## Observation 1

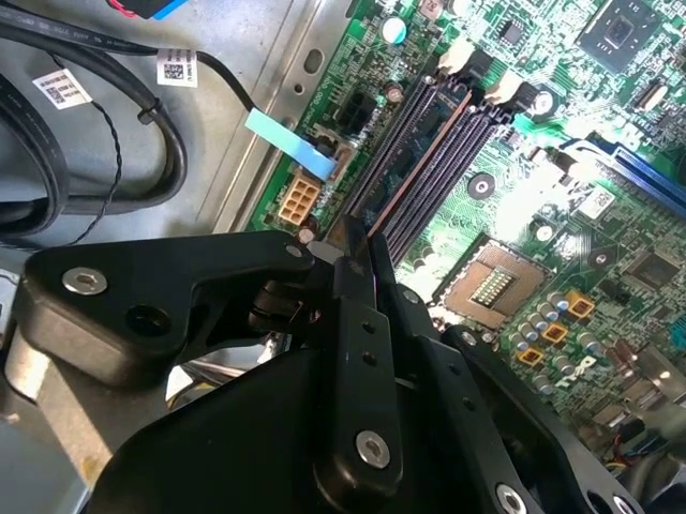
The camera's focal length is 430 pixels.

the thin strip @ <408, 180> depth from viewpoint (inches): 7
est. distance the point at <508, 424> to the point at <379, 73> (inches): 5
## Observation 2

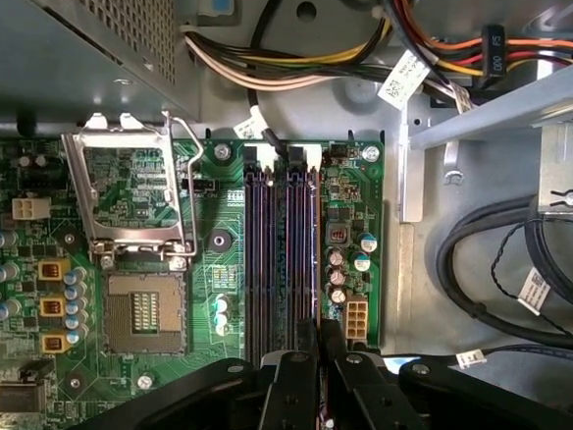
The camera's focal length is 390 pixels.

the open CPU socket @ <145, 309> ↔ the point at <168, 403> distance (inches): 4
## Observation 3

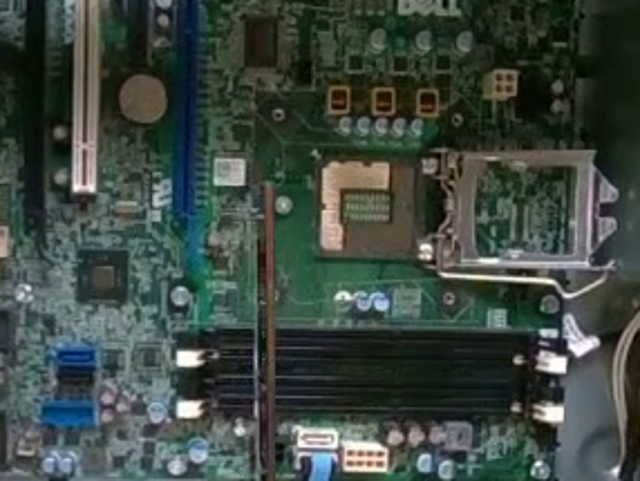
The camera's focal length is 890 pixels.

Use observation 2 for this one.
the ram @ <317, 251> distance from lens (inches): 7
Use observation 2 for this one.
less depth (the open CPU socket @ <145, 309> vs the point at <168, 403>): point at <168, 403>
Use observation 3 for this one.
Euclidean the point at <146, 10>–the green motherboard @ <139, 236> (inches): 4
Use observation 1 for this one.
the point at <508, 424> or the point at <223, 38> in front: point at <508, 424>
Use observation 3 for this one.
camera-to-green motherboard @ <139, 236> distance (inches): 14
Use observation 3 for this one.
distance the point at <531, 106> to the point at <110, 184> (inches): 7
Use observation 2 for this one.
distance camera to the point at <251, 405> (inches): 4
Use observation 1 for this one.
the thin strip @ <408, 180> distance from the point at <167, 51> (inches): 4
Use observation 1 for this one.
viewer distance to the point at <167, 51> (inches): 6
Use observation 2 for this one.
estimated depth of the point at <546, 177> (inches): 6
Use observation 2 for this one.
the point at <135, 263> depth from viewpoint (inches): 8
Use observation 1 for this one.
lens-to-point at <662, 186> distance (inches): 7
